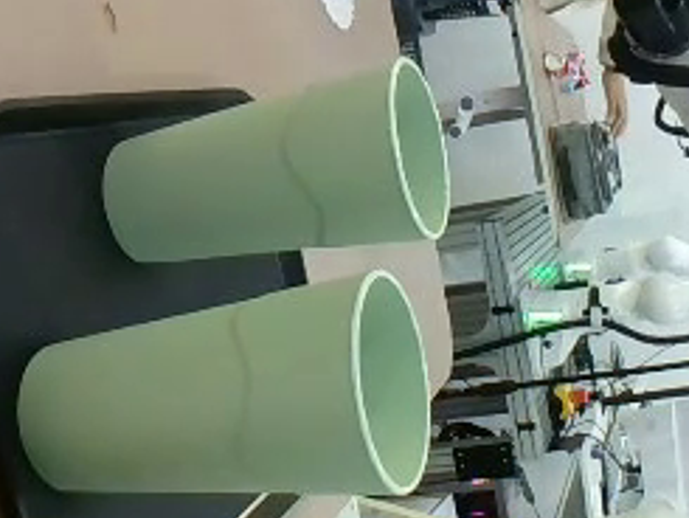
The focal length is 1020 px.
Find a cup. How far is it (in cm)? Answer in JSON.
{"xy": [336, 164], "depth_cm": 42.2}
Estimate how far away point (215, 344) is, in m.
0.369
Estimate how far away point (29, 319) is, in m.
0.416
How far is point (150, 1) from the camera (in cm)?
54.9
